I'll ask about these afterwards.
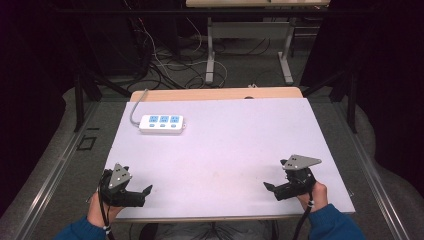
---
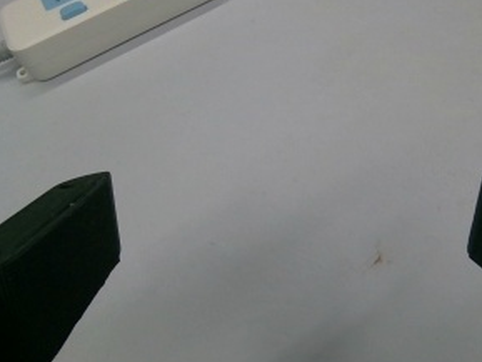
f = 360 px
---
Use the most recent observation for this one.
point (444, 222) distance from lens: 15.9 centimeters
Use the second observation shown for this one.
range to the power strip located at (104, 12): 25.7 centimeters
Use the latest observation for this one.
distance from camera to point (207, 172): 20.1 centimeters
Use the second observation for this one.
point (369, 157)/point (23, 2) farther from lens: point (23, 2)
